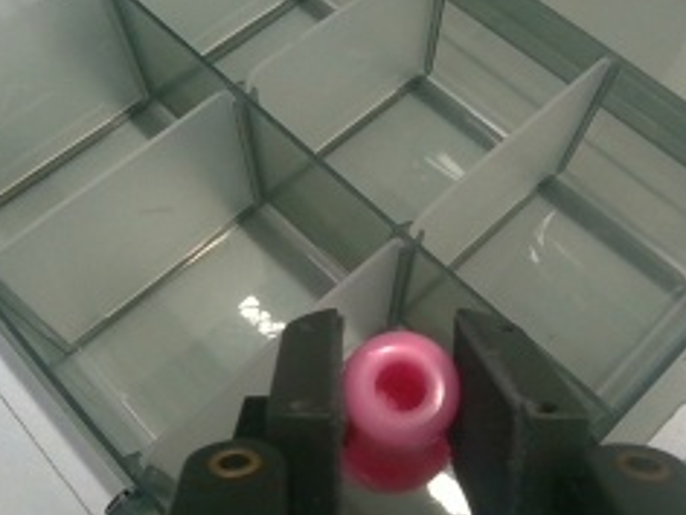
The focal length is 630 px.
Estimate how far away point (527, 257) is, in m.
0.16
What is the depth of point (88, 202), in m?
0.12
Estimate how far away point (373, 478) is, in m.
0.10
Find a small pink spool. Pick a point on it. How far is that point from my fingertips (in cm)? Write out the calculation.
Where the fingertips would meet: at (388, 370), depth ≈ 11.2 cm
Small pink spool: at (402, 382), depth ≈ 9.5 cm
Forward = object depth - fingertip depth = 9.5 - 11.2 = -1.7 cm
Right of the fingertips ≈ 0.1 cm
Down from the fingertips ≈ 0.1 cm
Straight-line distance = √(forward² + right² + down²) = √((-1.7)² + 0.1² + 0.1²) = 1.7 cm
